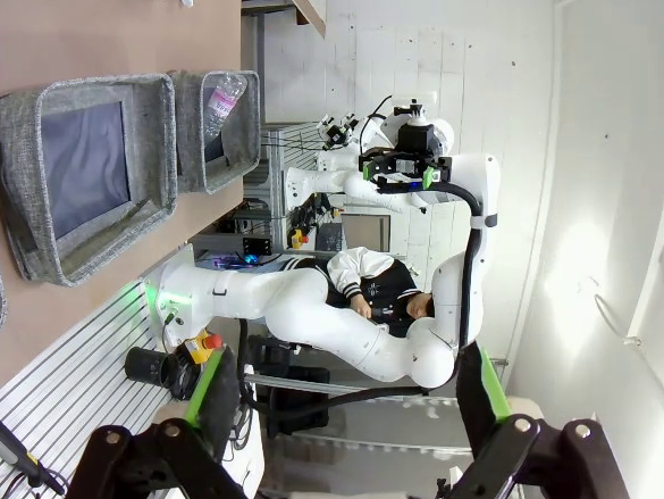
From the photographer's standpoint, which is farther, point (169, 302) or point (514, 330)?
point (514, 330)

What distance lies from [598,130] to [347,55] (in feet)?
6.57

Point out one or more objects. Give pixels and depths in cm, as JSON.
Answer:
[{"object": "bottle", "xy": [221, 97], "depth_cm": 70.4}]

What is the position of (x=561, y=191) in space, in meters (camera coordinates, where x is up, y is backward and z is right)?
(0.453, -2.875, 1.802)

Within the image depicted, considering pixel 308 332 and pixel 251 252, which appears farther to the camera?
pixel 251 252

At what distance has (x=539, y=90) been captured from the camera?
2881mm

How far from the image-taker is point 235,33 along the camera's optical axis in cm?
90.4

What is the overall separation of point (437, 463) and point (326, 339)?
2.71 m

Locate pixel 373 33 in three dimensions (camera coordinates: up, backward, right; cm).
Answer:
(173.3, -299.6, 34.4)

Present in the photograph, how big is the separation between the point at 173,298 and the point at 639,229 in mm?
2213

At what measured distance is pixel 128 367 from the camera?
2.677 feet

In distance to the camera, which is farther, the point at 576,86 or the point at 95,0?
the point at 576,86

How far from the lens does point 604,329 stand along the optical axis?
6.891 feet

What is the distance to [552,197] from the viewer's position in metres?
3.05

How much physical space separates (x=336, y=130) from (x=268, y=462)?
8.752 feet

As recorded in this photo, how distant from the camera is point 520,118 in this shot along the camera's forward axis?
299.7 centimetres

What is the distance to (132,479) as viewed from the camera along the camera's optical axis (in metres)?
0.09

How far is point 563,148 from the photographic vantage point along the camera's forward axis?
2.80m
